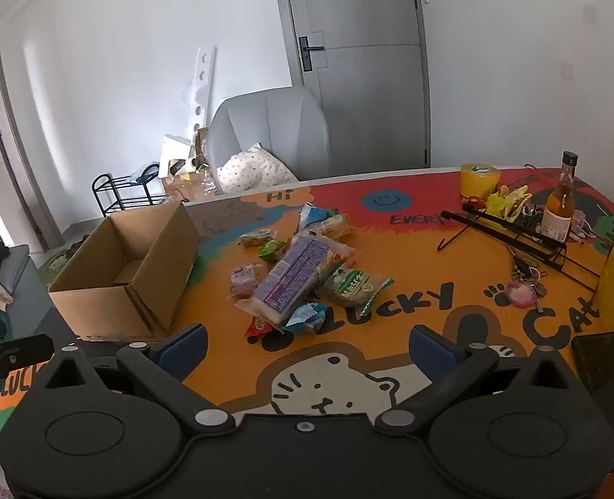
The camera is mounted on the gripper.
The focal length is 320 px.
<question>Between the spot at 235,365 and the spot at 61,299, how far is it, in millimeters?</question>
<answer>246 mm</answer>
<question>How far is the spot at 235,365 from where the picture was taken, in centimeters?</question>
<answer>32.4 cm</answer>
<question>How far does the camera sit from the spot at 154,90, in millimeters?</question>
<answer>1826 mm</answer>
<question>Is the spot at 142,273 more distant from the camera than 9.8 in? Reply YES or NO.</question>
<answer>YES</answer>
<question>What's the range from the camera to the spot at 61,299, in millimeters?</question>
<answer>315 mm</answer>
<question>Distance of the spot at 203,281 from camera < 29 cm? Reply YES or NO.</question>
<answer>NO</answer>
